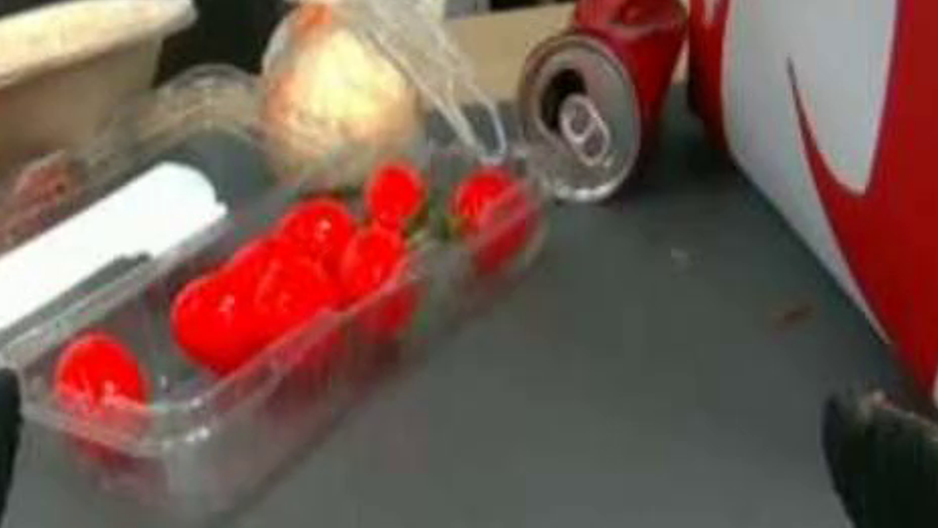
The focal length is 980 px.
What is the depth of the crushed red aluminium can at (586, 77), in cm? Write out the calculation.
Physical span ~ 5.7 cm
Opposite edges: (528, 59), (661, 100)
Span in pixels = sqrt((661 - 528)**2 + (100 - 59)**2) = 139 px
Depth = focal length * physical span / span in pixels = 980 * 5.7 / 139 = 40.2 cm
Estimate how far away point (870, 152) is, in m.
0.268
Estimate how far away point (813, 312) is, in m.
0.310
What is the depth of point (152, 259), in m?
0.373
